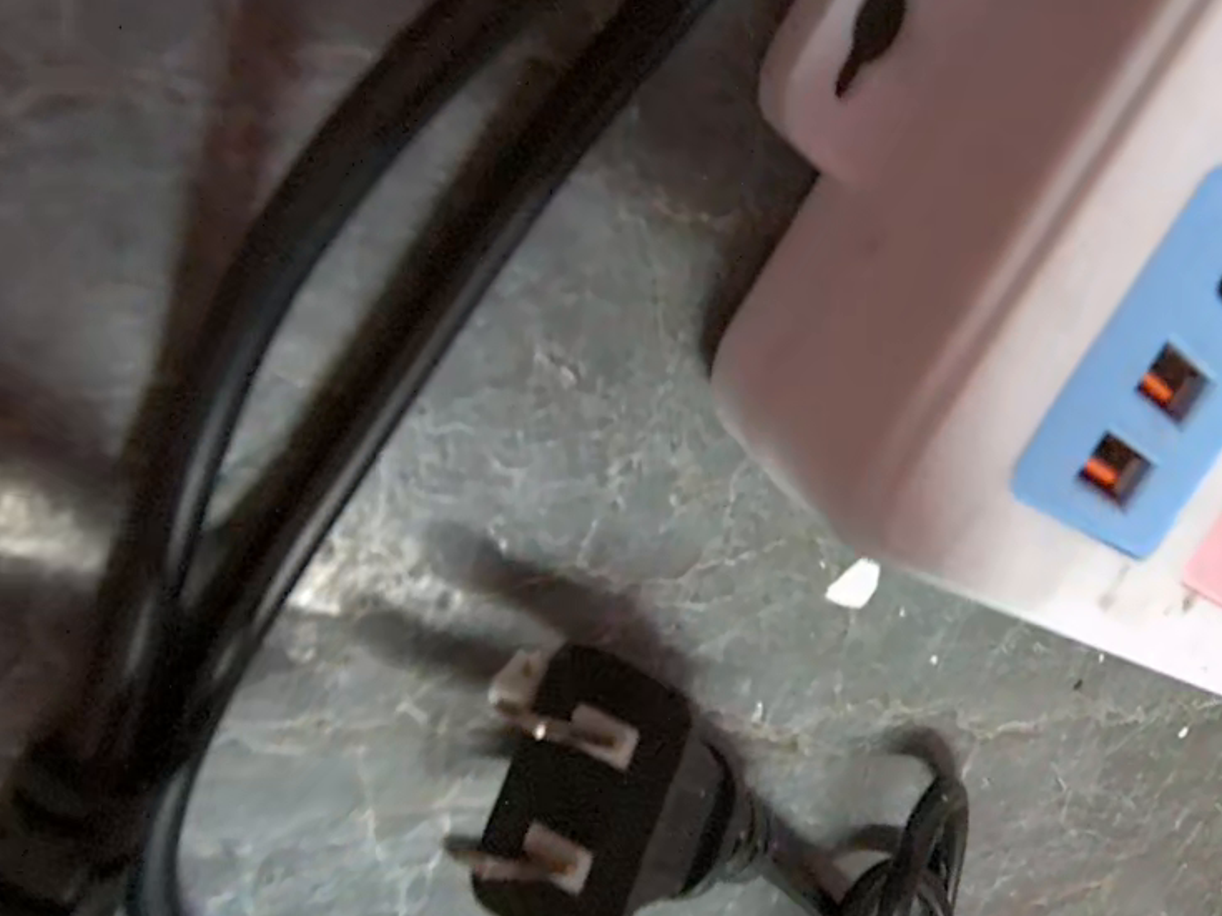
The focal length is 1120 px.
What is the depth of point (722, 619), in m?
0.140
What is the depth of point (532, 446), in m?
0.112
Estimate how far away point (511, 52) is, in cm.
9.2
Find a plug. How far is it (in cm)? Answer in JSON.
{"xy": [625, 817], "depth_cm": 11.6}
